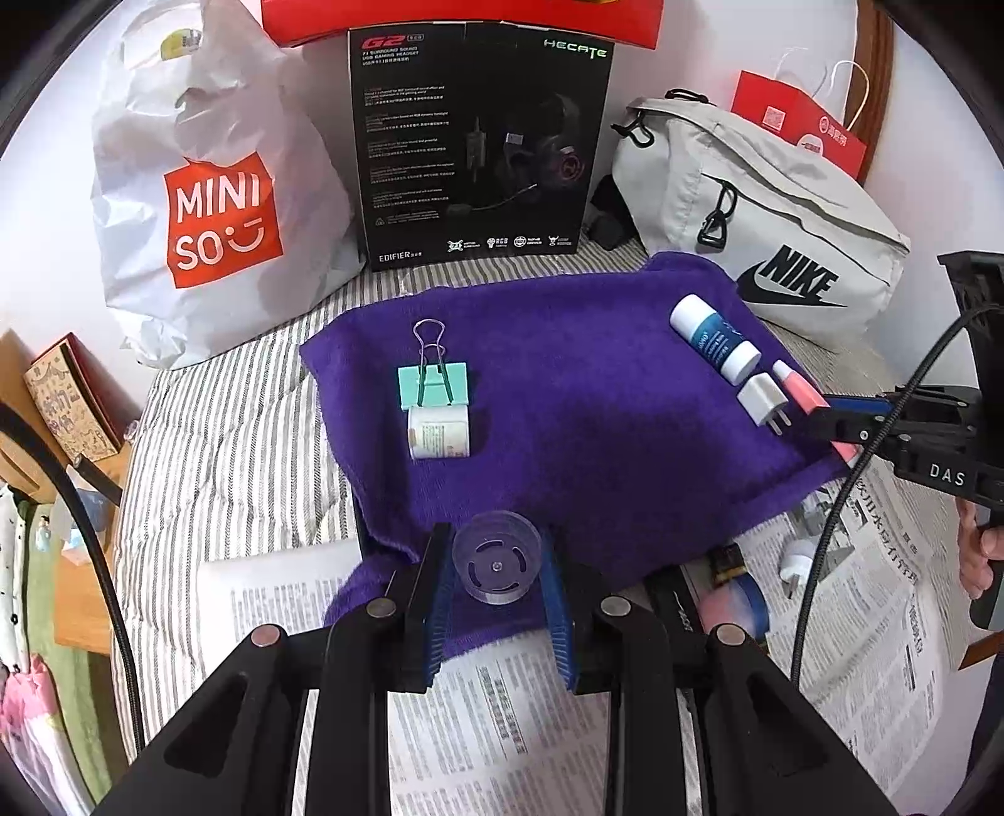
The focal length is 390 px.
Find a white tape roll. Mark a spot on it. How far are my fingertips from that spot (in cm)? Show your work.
Where the fingertips would meet: at (495, 536), depth ≈ 13.1 cm
White tape roll: at (437, 432), depth ≈ 19.5 cm
Ahead = object depth - fingertip depth = 19.5 - 13.1 = 6.4 cm
Right of the fingertips ≈ -3.0 cm
Down from the fingertips ≈ -3.7 cm
Straight-line distance = sqrt(ahead^2 + right^2 + down^2) = sqrt(6.4^2 + (-3.0)^2 + (-3.7)^2) = 8.0 cm
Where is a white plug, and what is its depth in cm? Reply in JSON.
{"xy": [761, 398], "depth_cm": 22.9}
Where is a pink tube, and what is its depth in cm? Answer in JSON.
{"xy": [800, 389], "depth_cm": 17.3}
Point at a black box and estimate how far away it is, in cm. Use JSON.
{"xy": [479, 120], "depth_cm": 22.8}
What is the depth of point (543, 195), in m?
0.301
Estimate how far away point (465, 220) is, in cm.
30.7
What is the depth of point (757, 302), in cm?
30.6
